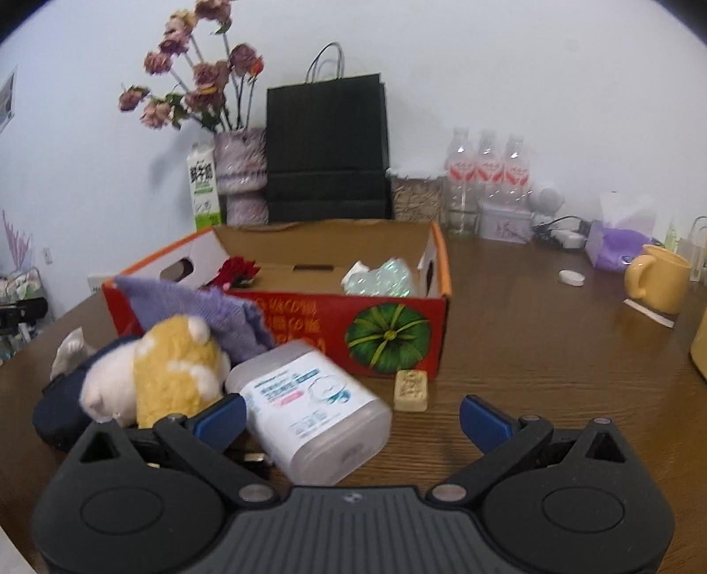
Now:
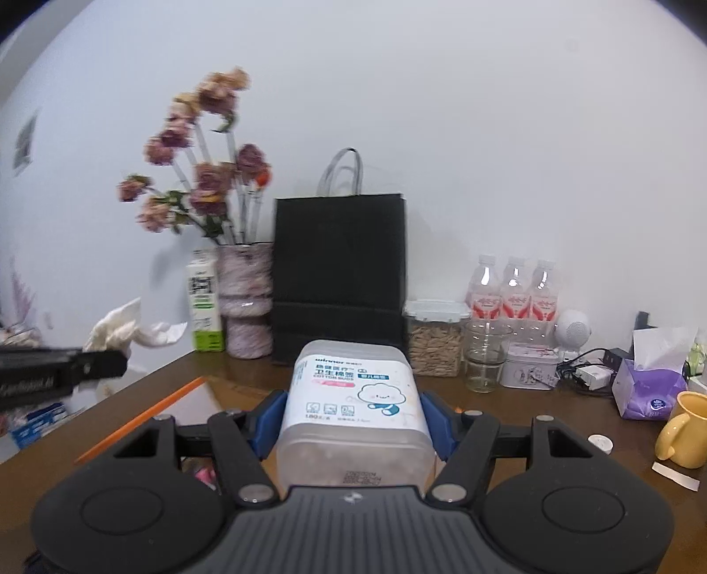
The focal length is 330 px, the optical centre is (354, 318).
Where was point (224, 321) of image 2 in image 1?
[223, 200]
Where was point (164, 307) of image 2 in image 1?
[164, 205]
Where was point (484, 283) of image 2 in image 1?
[460, 151]
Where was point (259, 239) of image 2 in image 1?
[252, 123]
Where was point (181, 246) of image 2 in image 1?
[179, 145]
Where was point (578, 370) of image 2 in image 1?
[552, 232]
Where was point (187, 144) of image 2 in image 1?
[185, 49]
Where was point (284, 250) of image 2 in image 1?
[277, 129]
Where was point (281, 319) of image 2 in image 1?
[275, 191]
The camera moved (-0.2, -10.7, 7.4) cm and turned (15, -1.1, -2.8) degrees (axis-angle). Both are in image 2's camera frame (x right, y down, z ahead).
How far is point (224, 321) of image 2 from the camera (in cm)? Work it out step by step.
Same point in image 1: (223, 200)
Lens distortion: too large to triangulate
Estimated depth ≈ 71.0 cm
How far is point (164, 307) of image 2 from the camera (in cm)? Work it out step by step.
Same point in image 1: (164, 205)
Lens distortion: too large to triangulate
Estimated depth ≈ 84.4 cm
